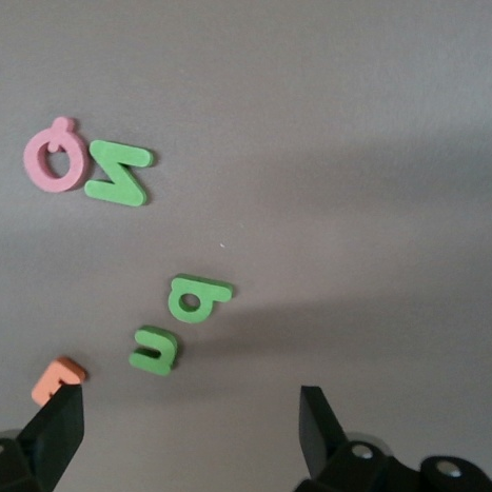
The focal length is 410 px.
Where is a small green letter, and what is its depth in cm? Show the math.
Pixel: (209, 290)
Edge pixels: (195, 323), (204, 278)
Size in the image = √((204 - 195)² + (323 - 278)²) = 46 px
Physical size ≈ 2.5 cm
Depth = focal length × physical size / size in the image = 410 × 2.5 / 46 = 22.3 cm
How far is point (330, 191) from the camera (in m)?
0.21
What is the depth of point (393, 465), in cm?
10.7
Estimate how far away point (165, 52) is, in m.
0.20
